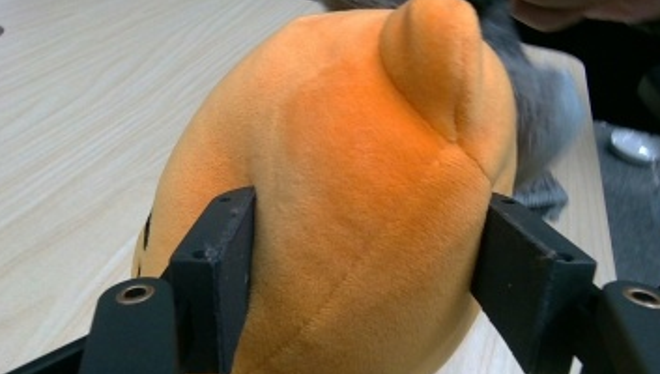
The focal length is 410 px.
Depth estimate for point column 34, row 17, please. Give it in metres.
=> Approx. 0.39 meters.
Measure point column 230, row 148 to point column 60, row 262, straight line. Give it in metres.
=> Approx. 0.15 meters.
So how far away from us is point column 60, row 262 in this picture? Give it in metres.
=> Approx. 0.19 meters.
